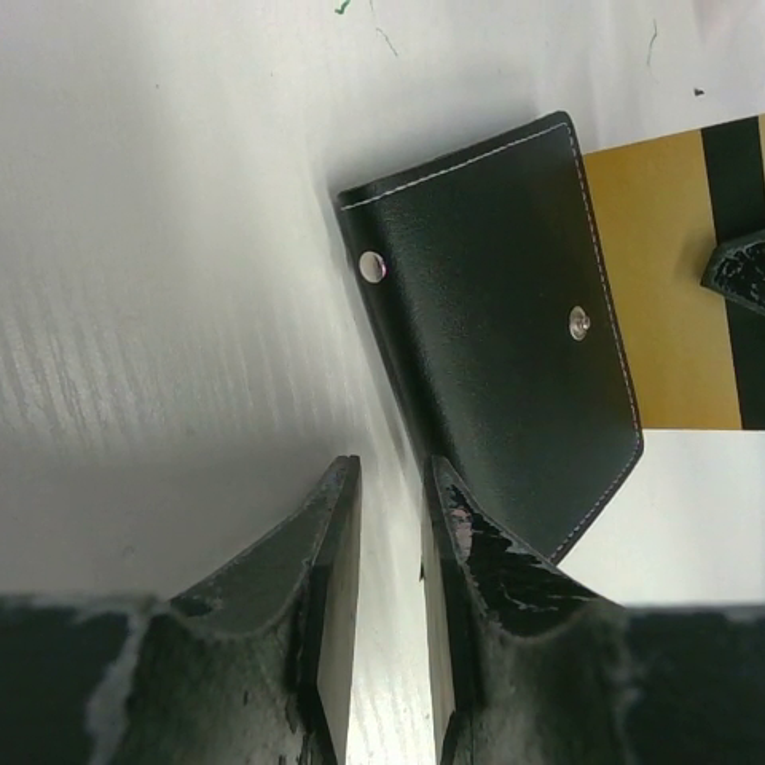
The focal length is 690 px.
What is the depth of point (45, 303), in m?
0.108
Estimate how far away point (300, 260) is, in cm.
14.0
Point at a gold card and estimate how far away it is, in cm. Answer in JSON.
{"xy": [670, 289], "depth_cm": 18.5}
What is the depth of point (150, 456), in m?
0.121
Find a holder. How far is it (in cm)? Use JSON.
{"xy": [494, 319], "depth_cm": 16.1}
